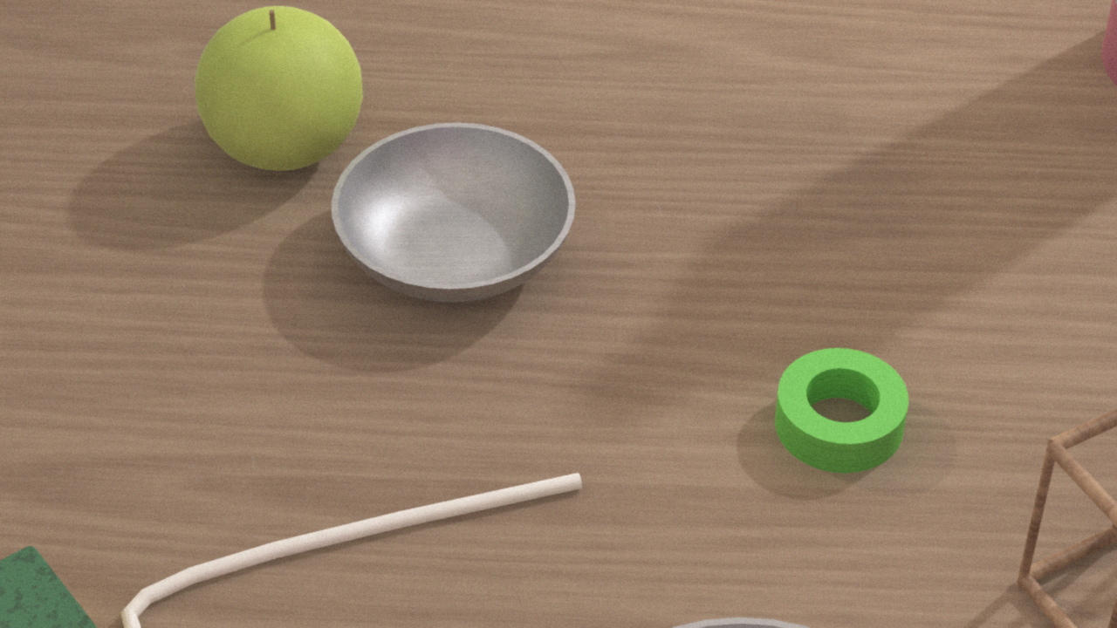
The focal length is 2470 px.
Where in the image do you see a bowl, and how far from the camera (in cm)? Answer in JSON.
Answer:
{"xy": [453, 211], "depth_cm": 117.0}

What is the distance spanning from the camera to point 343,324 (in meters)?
1.122

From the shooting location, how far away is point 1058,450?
3.129ft

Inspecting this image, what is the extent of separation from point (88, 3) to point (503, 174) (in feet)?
0.860

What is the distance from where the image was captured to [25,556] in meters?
0.987

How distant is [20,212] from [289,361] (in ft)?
0.544

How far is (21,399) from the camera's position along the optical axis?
108.9cm

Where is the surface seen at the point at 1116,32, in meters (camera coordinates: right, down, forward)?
(0.278, -0.140, 1.231)

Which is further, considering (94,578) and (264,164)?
(264,164)

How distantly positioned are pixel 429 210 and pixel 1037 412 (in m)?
0.299

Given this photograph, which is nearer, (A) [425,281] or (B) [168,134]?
(A) [425,281]

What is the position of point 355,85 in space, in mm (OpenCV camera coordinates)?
(-96, -108, 1169)

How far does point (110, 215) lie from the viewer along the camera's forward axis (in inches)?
46.15

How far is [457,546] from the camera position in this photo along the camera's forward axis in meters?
1.032

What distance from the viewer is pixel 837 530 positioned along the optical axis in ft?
3.410

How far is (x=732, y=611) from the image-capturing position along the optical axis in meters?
1.009

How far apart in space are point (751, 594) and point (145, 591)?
0.813 feet

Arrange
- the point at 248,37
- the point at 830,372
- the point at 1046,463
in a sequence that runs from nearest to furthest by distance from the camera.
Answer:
1. the point at 1046,463
2. the point at 830,372
3. the point at 248,37
